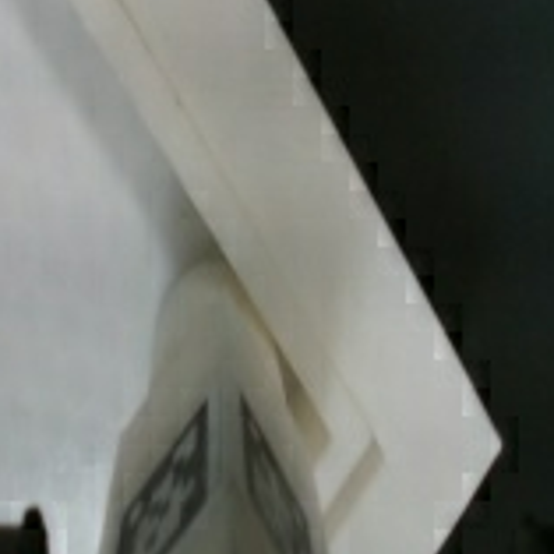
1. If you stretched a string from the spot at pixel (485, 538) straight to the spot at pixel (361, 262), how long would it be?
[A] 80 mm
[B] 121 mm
A
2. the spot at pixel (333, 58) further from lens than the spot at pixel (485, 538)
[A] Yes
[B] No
B
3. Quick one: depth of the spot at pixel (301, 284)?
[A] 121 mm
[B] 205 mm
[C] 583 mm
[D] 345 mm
A
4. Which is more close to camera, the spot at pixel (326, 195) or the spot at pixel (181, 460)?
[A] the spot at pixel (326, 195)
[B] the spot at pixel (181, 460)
B
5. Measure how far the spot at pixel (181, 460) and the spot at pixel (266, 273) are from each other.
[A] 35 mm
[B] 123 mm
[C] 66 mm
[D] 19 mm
A
